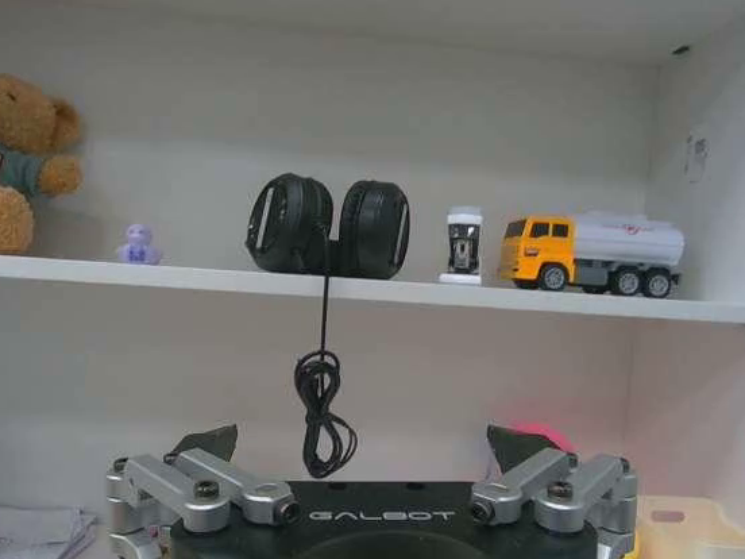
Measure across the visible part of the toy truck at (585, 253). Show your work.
True span ≈ 20.2 cm
Edges: (501, 247), (680, 260)
Span in pixels = sqrt((680 - 501)^2 + (260 - 247)^2) = 179 px
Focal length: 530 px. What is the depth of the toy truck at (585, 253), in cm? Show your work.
Distance = focal length * true span / span in pixels = 530 * 20.2 / 179 = 59.8 cm
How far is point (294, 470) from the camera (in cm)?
71.9
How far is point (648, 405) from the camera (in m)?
0.706
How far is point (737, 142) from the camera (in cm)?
58.7
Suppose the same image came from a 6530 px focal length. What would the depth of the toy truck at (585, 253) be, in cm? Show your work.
Distance = focal length * true span / span in pixels = 6530 * 20.2 / 179 = 736.9 cm
